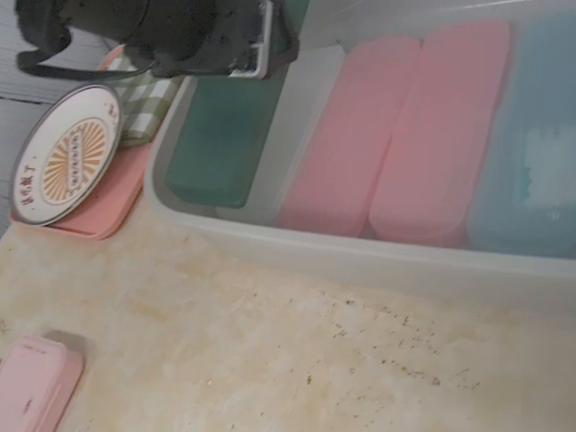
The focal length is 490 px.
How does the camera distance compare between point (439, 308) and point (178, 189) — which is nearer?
point (439, 308)

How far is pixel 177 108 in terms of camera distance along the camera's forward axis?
45.0cm

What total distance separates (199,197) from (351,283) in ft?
0.50

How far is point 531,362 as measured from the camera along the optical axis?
0.990 feet

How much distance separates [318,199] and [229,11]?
6.00 inches

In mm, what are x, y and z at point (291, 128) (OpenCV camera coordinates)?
(2, -75, 486)

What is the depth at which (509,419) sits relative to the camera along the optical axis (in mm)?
289

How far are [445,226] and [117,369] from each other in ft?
1.02

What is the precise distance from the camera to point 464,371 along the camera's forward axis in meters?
0.32

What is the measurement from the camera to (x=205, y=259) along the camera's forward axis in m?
0.47

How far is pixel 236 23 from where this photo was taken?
1.094ft

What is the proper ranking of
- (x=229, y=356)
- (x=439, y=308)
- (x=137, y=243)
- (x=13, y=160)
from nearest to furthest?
(x=439, y=308) → (x=229, y=356) → (x=137, y=243) → (x=13, y=160)

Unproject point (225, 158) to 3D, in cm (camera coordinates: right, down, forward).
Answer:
(-5.6, -4.5, 44.5)

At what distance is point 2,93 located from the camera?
2.368 feet

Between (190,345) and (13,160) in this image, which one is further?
(13,160)

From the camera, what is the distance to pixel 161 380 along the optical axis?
0.41 m

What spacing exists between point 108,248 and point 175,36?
0.29 meters

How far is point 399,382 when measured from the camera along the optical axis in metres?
0.33

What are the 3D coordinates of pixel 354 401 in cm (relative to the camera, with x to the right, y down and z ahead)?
(4.6, 12.3, 33.3)

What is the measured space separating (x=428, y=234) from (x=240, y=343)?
0.17m

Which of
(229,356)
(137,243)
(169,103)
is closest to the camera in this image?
(229,356)

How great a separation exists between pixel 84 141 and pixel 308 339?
0.43m
